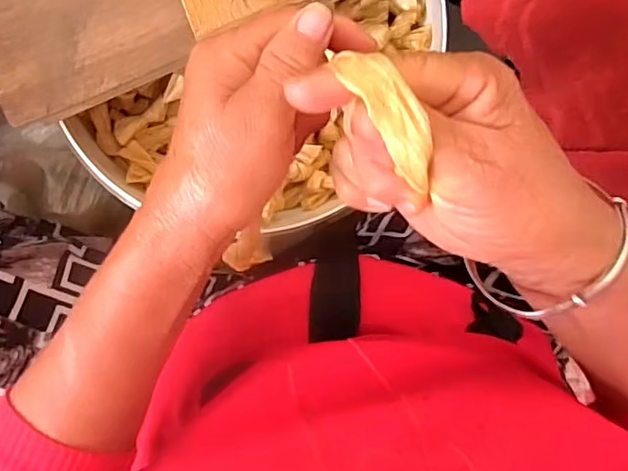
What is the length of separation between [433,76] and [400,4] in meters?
0.261

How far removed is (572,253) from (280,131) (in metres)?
0.122

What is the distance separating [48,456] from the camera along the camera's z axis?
25.9cm

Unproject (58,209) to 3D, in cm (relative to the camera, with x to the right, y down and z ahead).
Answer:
(-22.8, -2.4, 47.9)

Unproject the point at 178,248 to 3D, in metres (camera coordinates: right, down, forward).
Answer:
(-0.059, 0.005, 0.242)

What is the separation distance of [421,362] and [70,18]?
309 mm

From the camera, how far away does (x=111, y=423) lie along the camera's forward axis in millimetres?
276

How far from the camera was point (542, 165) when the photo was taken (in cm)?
21.6

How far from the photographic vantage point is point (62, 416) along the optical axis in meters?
0.258

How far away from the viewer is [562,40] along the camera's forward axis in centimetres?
36.3

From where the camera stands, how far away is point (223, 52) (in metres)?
0.228

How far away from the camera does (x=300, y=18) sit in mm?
227

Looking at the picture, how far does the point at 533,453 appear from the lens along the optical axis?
0.856 feet

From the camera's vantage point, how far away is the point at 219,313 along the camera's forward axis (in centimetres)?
42.9

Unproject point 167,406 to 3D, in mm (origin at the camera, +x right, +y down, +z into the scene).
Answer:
(-96, 106, 372)
